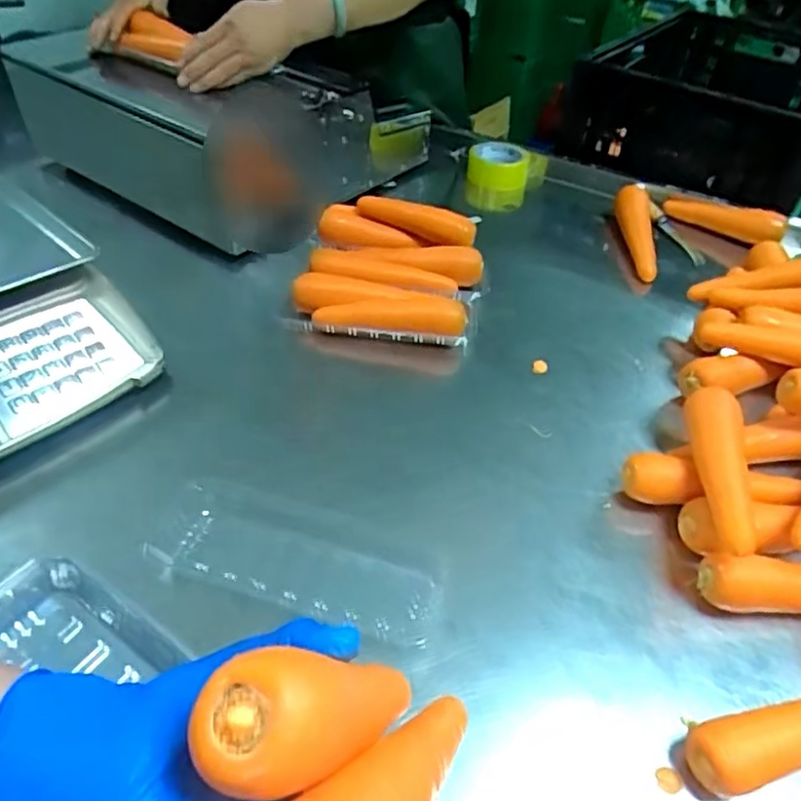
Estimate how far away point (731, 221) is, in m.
0.917
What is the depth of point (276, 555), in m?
0.510
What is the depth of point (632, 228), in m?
0.878
